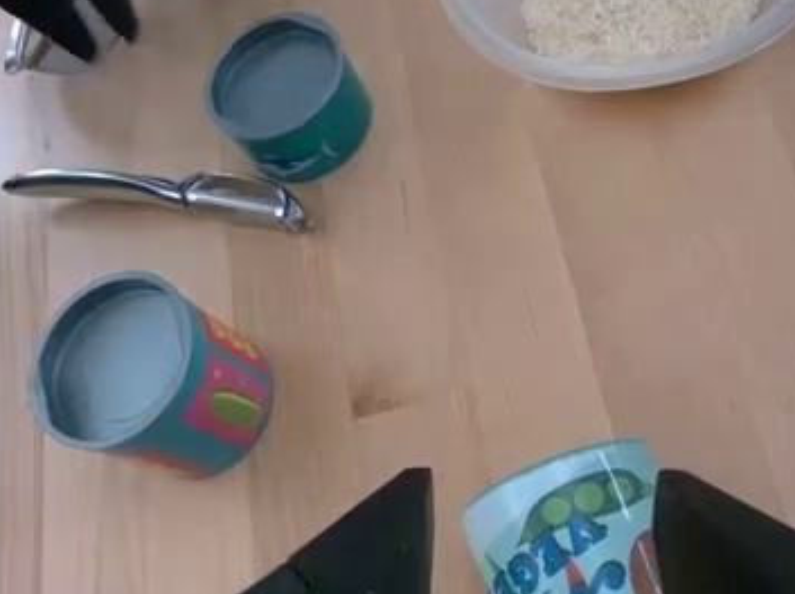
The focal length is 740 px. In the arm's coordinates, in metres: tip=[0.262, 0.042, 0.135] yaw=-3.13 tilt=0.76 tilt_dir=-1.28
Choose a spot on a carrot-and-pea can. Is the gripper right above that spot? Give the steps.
Carrot-and-pea can: at (557, 525)
Going straight down, the gripper lands at: (607, 575)
Offset right in the image ≈ -0.013 m
Offset up in the image ≈ 0.013 m
Image right, in the arm's axes = (cos(yaw), sin(yaw)) = (cos(-3.13), sin(-3.13)) = (-1.000, -0.012)
Image up, in the arm's axes = (-sin(yaw), cos(yaw)) = (0.012, -1.000)
Move = offset right * image right + offset up * image up = -0.013 * (-1.000, -0.012) + 0.013 * (0.012, -1.000) = (0.013, -0.013) m
Goal = tip + move = (0.262, 0.042) + (0.013, -0.013) = (0.275, 0.029) m
Length of the move = sqrt(0.013^2 + (-0.013)^2) = 0.018 m
Lined up (within 0.02 m)? 0.018 < 0.02, so yes
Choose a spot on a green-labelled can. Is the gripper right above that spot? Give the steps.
Green-labelled can: at (287, 95)
Going straight down, the gripper lands at: (607, 575)
Offset right in the image ≈ -0.125 m
Offset up in the image ≈ 0.202 m
Image right, in the arm's axes = (cos(yaw), sin(yaw)) = (cos(-3.13), sin(-3.13)) = (-1.000, -0.012)
Image up, in the arm's axes = (-sin(yaw), cos(yaw)) = (0.012, -1.000)
Move = offset right * image right + offset up * image up = -0.125 * (-1.000, -0.012) + 0.202 * (0.012, -1.000) = (0.127, -0.201) m
Goal = tip + move = (0.262, 0.042) + (0.127, -0.201) = (0.389, -0.159) m
Length of the move = sqrt(0.127^2 + (-0.201)^2) = 0.238 m
Lined up (within 0.02 m)? 0.238 >= 0.02, so no
